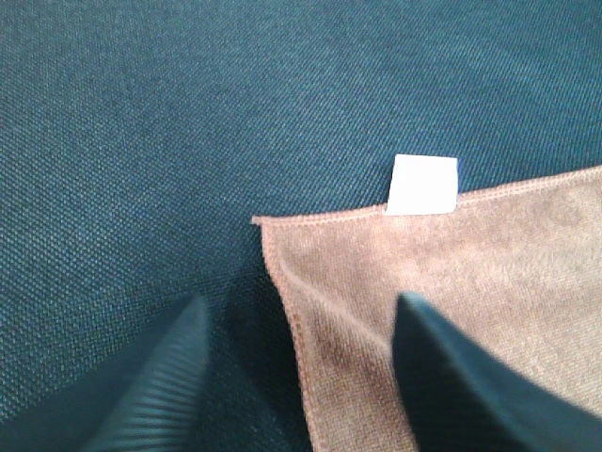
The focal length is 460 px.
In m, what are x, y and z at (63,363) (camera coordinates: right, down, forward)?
(-0.086, 0.057, 0.170)

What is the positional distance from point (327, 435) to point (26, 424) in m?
0.124

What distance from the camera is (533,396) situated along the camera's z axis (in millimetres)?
74

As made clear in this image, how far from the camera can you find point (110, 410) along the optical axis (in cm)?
6.9

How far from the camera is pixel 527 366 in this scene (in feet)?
0.565

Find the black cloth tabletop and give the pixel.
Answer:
(188, 113)

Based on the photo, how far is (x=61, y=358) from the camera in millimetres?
171

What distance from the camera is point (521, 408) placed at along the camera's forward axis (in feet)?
0.230

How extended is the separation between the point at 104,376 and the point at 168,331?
0.018 metres

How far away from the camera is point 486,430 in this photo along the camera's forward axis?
73 mm

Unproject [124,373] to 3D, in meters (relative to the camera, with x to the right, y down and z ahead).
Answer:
(-0.030, 0.029, 0.080)

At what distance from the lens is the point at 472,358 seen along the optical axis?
3.41 inches

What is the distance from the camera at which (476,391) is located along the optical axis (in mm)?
78
